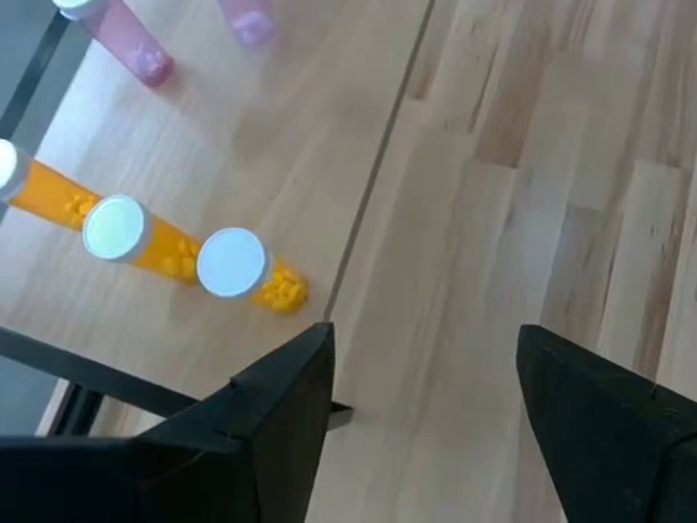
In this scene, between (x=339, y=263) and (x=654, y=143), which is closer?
(x=339, y=263)

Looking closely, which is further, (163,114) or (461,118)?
(461,118)

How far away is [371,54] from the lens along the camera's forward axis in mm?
259

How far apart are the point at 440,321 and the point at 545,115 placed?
0.196 m

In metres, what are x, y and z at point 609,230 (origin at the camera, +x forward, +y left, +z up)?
(0.350, -0.204, 0.025)

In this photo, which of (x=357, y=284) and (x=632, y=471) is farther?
(x=357, y=284)

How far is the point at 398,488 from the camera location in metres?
0.340

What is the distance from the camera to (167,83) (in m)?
0.282

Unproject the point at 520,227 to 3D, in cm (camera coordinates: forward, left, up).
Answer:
(36.5, -13.8, 2.7)

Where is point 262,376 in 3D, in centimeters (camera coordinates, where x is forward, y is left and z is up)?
(7.8, 1.4, -1.9)

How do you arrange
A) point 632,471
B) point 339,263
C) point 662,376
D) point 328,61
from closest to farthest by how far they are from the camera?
point 632,471 < point 339,263 < point 328,61 < point 662,376

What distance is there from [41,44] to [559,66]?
5.985 ft

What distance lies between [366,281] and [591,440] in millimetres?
311

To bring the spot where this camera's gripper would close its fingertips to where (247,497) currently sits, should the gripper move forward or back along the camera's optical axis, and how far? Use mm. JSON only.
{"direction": "back", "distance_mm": 51}

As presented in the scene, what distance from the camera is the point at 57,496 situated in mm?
37

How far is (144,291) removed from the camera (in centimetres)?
25.2

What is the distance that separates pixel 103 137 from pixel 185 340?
132mm

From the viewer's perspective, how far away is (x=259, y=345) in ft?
0.762

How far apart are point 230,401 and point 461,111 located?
381mm

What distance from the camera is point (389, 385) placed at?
1.176 feet

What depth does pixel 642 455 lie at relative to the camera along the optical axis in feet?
0.195

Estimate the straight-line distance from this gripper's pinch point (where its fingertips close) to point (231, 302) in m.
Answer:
0.154

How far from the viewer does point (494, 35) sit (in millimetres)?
412

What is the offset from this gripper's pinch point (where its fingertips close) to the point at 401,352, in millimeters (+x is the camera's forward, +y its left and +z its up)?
(255, -21, -50)

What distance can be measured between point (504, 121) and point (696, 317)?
0.701ft

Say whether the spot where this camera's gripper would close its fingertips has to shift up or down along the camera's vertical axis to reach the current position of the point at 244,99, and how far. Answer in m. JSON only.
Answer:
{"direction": "up", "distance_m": 0.110}

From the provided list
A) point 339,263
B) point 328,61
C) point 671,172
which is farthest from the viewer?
point 671,172
